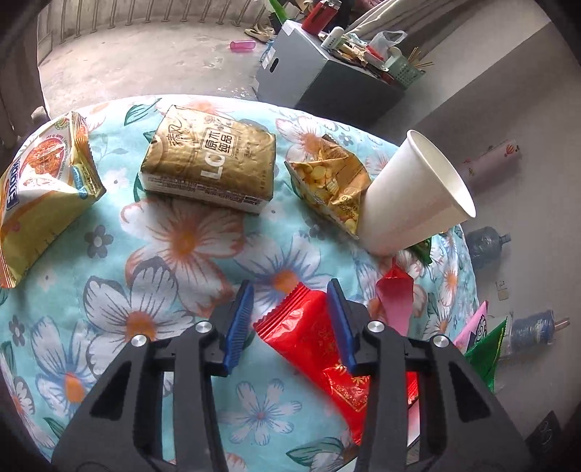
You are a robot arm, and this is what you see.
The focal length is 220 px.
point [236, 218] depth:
0.13 meters.
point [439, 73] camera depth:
0.73 meters.
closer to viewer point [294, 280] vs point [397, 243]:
Point [294, 280].
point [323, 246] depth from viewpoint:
0.15 meters.
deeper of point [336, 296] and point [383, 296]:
Point [383, 296].
